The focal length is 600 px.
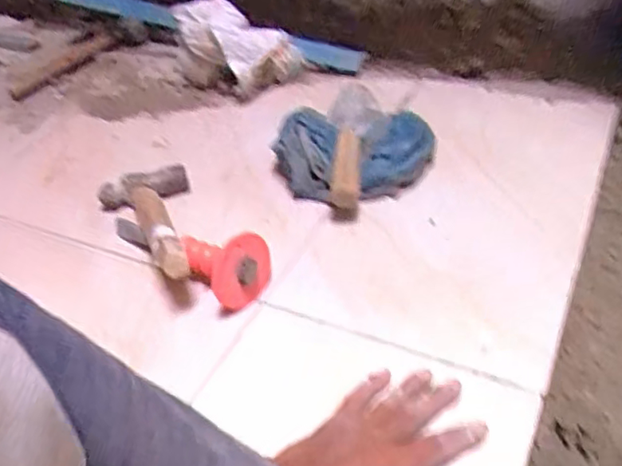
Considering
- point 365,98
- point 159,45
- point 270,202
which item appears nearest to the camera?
point 270,202

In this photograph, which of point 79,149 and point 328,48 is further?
point 328,48

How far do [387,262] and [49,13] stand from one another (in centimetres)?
111.3

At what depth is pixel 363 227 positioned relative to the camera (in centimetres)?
70.2

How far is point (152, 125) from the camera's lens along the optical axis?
0.939 metres

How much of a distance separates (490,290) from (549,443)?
0.491ft

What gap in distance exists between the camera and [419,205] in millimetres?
717

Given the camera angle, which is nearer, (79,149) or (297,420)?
(297,420)

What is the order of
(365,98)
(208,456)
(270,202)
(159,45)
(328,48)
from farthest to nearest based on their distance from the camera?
(159,45), (328,48), (365,98), (270,202), (208,456)

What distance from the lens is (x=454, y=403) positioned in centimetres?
50.7

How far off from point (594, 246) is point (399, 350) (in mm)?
330

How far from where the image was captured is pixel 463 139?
0.883 meters

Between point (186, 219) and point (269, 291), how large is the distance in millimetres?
234

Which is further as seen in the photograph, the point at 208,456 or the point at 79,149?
the point at 79,149

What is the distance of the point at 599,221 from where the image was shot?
0.769 meters

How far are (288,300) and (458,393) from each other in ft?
0.636

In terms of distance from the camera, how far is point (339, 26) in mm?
1035

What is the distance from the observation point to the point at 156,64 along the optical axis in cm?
113.6

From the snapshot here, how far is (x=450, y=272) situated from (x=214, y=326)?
25.5cm

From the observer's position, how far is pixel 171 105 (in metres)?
1.018

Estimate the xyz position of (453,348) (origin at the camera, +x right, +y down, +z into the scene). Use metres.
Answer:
(0.133, 0.107, 0.555)

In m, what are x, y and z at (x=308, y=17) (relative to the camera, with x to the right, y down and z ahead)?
(-0.005, -0.408, 1.131)

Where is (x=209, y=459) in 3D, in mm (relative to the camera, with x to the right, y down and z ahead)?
(-62, 138, 364)
